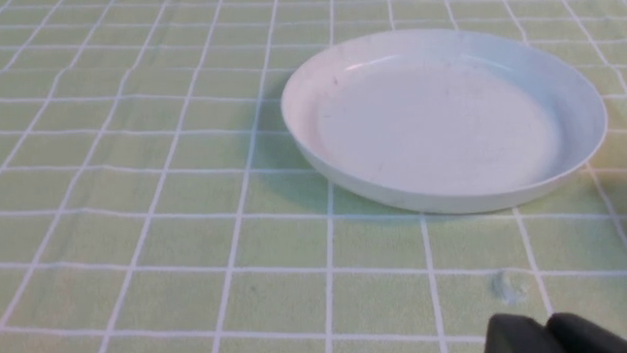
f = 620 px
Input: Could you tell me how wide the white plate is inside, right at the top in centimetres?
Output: 18.2
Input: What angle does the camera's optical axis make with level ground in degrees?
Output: 37
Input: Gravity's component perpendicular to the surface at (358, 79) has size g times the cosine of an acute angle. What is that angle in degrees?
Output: 2
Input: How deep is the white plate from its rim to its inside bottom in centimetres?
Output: 1.5
